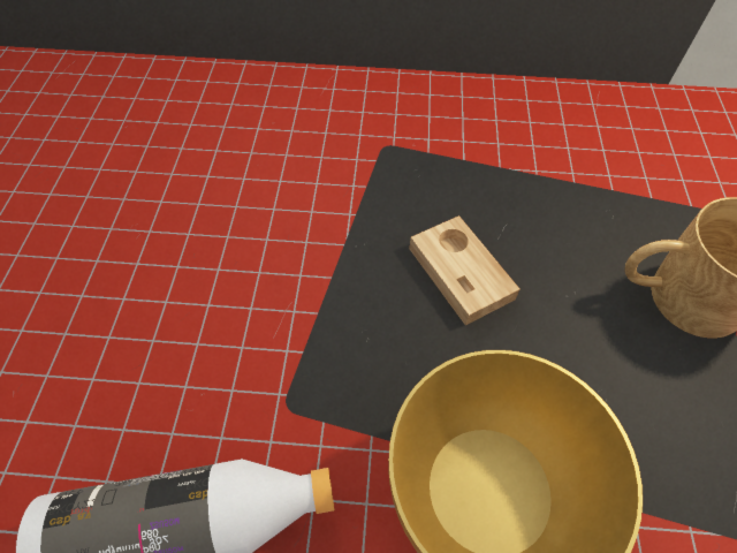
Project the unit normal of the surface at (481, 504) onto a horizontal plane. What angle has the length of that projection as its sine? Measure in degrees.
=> around 0°
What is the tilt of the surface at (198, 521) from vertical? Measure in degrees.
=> around 70°
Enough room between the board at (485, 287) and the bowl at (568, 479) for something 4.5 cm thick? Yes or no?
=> yes
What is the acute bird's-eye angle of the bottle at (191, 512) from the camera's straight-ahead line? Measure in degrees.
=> around 79°
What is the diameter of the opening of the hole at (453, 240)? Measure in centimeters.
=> around 3.0 cm
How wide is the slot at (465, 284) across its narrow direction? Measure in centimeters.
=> around 1.0 cm
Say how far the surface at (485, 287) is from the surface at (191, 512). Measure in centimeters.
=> around 31.1 cm
